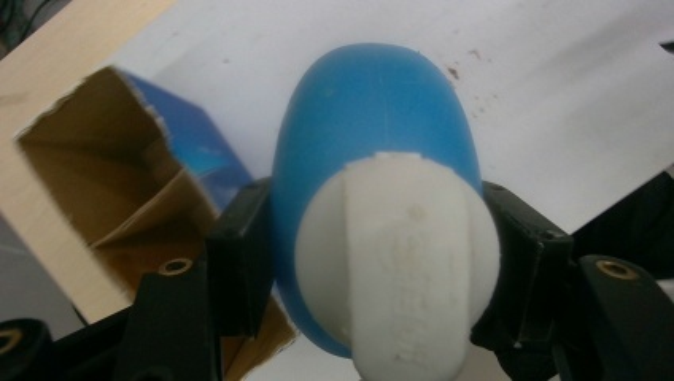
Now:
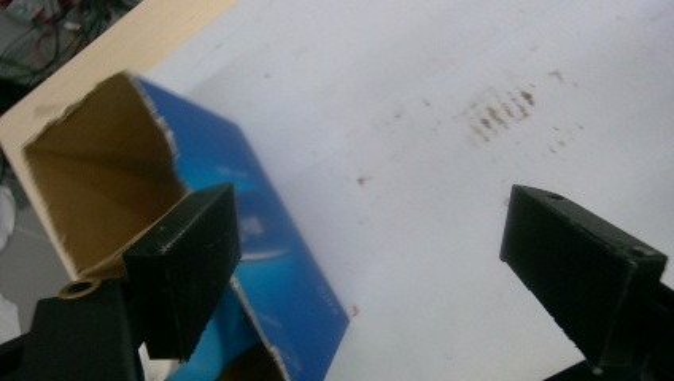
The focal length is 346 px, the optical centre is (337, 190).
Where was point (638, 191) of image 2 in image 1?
[537, 144]
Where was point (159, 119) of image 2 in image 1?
[149, 107]
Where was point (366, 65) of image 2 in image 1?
[317, 49]
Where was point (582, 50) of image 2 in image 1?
[493, 31]
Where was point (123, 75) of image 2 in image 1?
[109, 69]
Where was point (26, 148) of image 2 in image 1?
[20, 139]
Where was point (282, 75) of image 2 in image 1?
[241, 59]
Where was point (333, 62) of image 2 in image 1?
[287, 46]
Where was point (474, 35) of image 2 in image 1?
[408, 20]
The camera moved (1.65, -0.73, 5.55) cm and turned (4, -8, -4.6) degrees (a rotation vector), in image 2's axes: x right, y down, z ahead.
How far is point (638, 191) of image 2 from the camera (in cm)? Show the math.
In image 1: (537, 144)
Lens distortion: small
Without the rotation = (537, 144) rotated by (-4, 8, 4.6) degrees = (609, 185)
Parallax in x = 609 - 638 = -29 px
Pixels from centre = 609 - 337 = 272 px
Depth = (focal length * move right - pixels from centre * move ahead) / parallax = (346 * 1.65 - 272 * 5.55) / (-29) = (570.9 - 1509.6) / (-29) = -938.7 / (-29) = 32.4 cm
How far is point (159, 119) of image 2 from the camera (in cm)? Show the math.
In image 1: (149, 107)
Lens distortion: small
Without the rotation = (149, 107) rotated by (-4, 8, 4.6) degrees = (215, 125)
Parallax in x = 215 - 159 = 56 px
Pixels from centre = 215 - 337 = -122 px
Depth = (focal length * move right - pixels from centre * move ahead) / parallax = (346 * 1.65 - (-122) * 5.55) / 56 = (570.9 - (-677.1)) / 56 = 1248 / 56 = 22.3 cm
